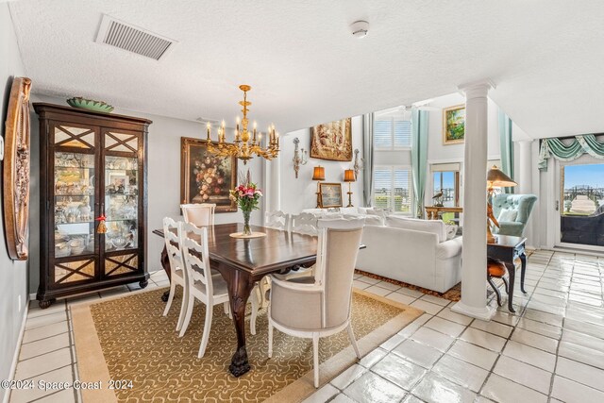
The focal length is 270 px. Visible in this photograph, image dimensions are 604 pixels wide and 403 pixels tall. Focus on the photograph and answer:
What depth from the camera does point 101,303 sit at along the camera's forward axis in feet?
10.1

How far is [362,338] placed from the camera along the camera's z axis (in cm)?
242

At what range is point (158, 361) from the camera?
207 centimetres

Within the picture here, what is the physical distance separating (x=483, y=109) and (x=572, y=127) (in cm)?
377

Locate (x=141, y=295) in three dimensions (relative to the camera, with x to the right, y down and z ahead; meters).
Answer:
(-1.93, 1.13, 3.30)

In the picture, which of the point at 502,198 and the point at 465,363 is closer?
the point at 465,363

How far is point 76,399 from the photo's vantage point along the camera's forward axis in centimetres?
172

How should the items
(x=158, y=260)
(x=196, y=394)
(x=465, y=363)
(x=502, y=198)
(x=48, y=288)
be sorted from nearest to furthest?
(x=196, y=394)
(x=465, y=363)
(x=48, y=288)
(x=158, y=260)
(x=502, y=198)

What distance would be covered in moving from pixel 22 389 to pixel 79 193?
2064 millimetres

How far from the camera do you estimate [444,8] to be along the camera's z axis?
170 cm

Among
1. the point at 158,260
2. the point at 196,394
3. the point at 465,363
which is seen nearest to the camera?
the point at 196,394

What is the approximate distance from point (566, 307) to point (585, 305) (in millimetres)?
267

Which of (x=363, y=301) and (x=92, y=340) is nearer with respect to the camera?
(x=92, y=340)

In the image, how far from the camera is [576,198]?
5.91m

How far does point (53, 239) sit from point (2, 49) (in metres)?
2.15

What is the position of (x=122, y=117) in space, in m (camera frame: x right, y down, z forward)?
(-2.22, -1.04, 3.38)

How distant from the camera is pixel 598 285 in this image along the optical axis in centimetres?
380

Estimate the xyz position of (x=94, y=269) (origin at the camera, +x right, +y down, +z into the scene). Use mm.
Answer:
(-2468, 809, 3271)

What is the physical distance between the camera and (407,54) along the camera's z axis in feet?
7.48

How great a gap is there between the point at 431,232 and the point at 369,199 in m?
4.45

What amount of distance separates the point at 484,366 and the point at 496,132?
6.59 meters

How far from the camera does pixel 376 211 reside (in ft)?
20.0

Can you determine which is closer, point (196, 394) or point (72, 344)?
point (196, 394)
